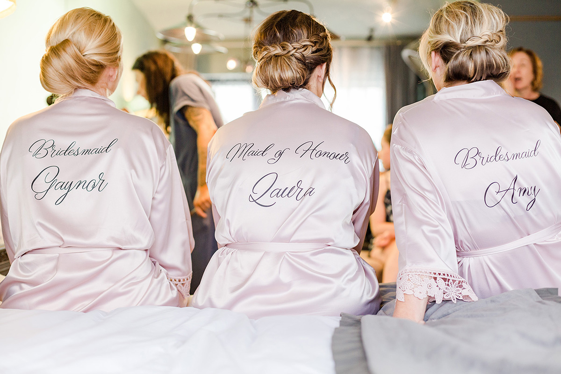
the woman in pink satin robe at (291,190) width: 0.45 m
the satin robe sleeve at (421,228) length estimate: 0.47 m
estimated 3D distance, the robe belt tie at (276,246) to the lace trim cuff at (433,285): 0.43 m
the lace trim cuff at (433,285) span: 0.19 m
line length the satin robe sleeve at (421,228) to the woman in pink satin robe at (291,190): 0.37 m
